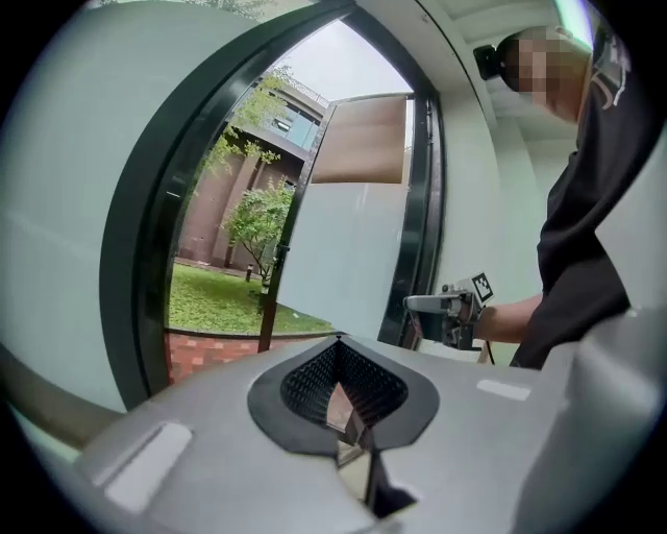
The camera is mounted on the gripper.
Q1. Estimate the camera's range to the point at (428,308).
A1. Around 10 inches.

Q2. What distance separates the point at (429,176) from the camera?
A2. The camera is 27 inches from the point at (429,176).

Q3. The point at (210,232) — depth?
A3. Somewhere near 187 inches.

Q4. Can you see whether the point at (401,309) or the point at (468,288) is farther from the camera?
A4. The point at (401,309) is further away.

